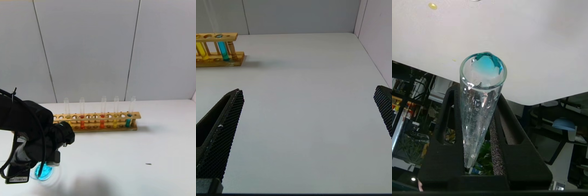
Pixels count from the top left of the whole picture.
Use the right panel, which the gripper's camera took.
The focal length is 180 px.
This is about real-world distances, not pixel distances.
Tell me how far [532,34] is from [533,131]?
6.232 ft

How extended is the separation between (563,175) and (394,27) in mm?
2876

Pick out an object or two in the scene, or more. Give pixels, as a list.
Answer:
- blue test tube (480, 109)

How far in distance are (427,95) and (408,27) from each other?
2.185 metres

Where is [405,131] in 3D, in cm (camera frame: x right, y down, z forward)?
(-122.6, 49.6, 238.9)

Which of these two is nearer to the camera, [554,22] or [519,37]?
[554,22]

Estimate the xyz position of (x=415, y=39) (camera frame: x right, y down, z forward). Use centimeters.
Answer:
(-13.1, -10.3, 29.1)

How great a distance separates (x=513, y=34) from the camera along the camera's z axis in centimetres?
21.3

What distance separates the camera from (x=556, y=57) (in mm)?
238

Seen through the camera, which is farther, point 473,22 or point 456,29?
point 456,29

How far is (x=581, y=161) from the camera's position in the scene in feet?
9.786

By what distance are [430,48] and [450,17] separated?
119mm

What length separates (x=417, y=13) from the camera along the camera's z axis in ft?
0.709

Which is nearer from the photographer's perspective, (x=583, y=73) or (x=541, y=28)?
(x=541, y=28)

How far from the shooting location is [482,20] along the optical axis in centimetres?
20.1

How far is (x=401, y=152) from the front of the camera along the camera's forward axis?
3.035m

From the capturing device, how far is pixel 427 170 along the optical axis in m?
0.068

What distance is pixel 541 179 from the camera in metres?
0.070
